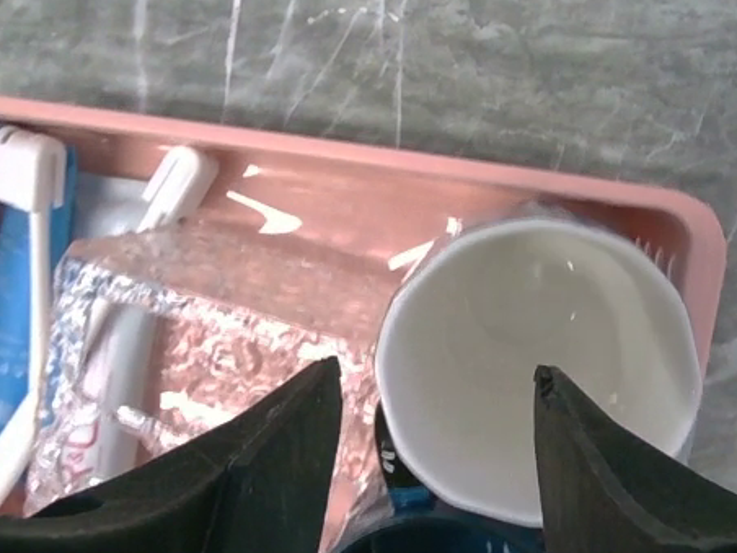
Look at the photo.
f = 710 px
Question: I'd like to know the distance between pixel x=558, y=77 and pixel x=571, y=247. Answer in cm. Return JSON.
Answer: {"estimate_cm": 10.7}

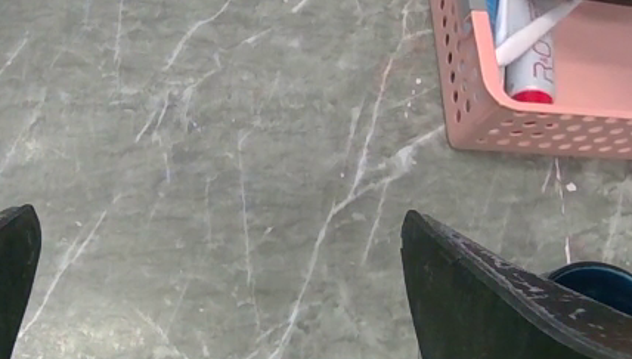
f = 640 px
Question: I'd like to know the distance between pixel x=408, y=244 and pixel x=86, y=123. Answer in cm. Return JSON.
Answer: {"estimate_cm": 29.8}

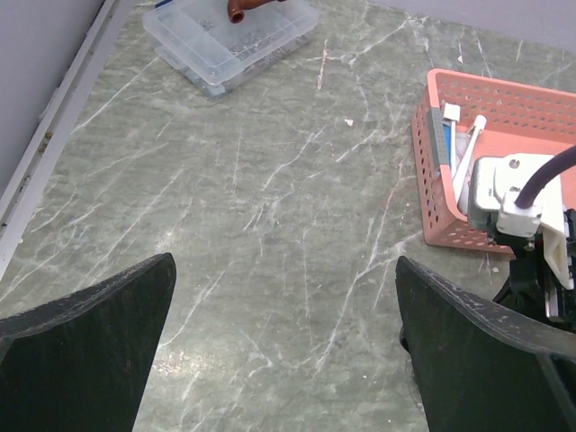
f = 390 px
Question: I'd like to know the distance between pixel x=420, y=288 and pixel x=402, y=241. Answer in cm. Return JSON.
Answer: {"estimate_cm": 34.4}

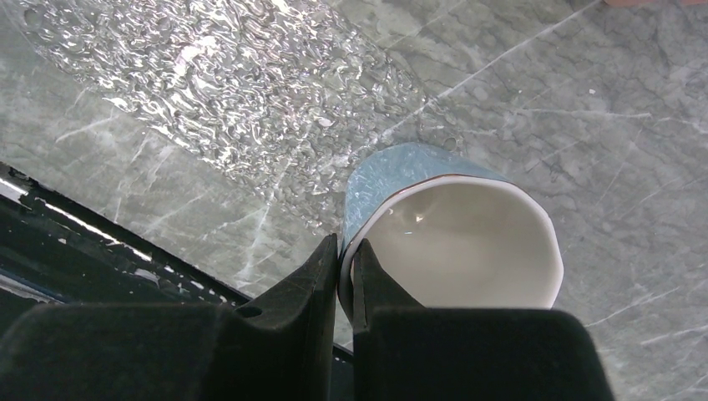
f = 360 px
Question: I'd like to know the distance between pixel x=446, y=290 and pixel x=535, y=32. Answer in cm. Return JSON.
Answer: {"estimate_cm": 16.4}

